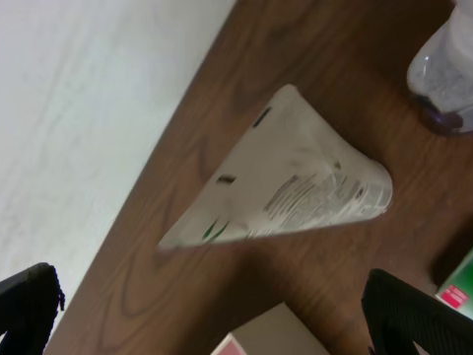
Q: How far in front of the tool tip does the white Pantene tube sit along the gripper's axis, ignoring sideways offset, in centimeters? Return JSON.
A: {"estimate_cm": 4.6}
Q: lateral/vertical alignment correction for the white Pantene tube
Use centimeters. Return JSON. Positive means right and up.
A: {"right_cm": 3.5, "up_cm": 1.5}
